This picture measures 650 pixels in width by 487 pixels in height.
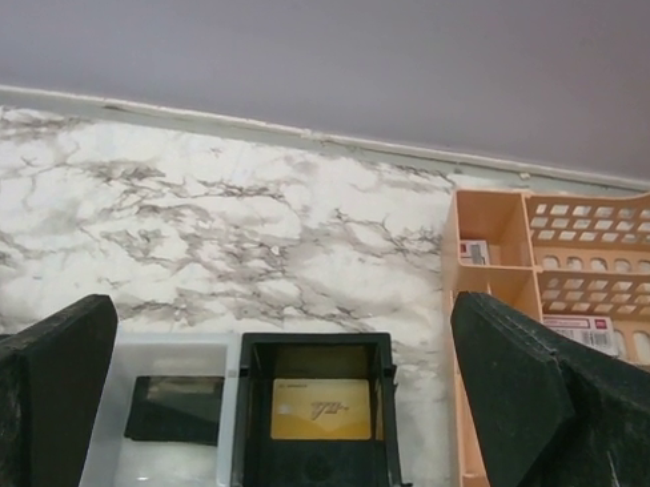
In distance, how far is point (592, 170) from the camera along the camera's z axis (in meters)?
0.661

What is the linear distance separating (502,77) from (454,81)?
47mm

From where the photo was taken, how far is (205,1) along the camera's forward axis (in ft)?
1.896

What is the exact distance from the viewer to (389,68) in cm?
59.8

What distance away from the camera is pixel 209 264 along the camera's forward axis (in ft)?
1.965

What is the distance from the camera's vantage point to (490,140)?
65.4 centimetres

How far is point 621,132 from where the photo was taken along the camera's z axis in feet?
1.982

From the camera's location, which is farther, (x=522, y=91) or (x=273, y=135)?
(x=273, y=135)

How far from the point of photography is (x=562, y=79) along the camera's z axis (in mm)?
563

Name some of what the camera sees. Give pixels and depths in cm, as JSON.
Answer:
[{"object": "gold-yellow card", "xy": [321, 409], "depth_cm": 50.7}, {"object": "dark card", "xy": [173, 409], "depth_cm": 50.4}]

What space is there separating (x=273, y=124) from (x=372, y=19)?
20.3cm

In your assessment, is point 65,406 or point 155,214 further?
point 155,214

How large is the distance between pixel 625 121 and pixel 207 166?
454 millimetres

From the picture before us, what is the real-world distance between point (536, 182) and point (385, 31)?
248 mm

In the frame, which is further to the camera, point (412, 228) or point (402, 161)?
point (402, 161)

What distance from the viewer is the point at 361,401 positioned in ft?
1.674

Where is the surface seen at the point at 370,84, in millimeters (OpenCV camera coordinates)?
(49, -172, 622)

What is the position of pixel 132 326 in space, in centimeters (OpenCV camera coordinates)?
(-18.8, 8.1, 56.0)
